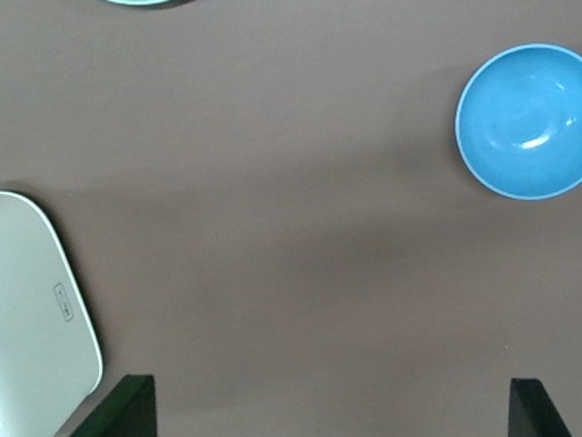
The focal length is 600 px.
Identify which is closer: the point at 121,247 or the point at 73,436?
the point at 73,436

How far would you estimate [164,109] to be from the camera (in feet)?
1.901

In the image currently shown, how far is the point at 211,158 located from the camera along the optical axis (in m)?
0.588

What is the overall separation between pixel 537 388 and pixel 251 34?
0.465 m

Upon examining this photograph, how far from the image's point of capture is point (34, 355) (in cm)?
55.7

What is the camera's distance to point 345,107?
1.812 feet

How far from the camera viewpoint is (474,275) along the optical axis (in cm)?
58.6

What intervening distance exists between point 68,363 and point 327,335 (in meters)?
0.245

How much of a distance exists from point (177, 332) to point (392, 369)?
22.7 cm

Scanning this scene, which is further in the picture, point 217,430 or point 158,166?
point 217,430

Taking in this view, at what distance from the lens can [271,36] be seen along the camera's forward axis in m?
0.542

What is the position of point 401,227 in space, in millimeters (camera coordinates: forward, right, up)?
(581, 109, -8)

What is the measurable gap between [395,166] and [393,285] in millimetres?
123

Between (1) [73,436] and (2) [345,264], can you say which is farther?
(2) [345,264]

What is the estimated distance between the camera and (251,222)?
603mm

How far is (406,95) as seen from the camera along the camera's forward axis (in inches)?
21.26

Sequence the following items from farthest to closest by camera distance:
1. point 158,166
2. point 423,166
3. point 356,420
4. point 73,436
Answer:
1. point 356,420
2. point 158,166
3. point 423,166
4. point 73,436

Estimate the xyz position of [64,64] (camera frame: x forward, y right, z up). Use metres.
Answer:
(0.580, -0.209, 0.145)

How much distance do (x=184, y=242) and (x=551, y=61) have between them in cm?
38.8

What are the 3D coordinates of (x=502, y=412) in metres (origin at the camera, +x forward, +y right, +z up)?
(0.631, 0.225, -0.207)

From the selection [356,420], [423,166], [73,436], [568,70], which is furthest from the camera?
[356,420]

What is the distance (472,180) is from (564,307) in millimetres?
164

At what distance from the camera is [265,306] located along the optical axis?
24.81 inches
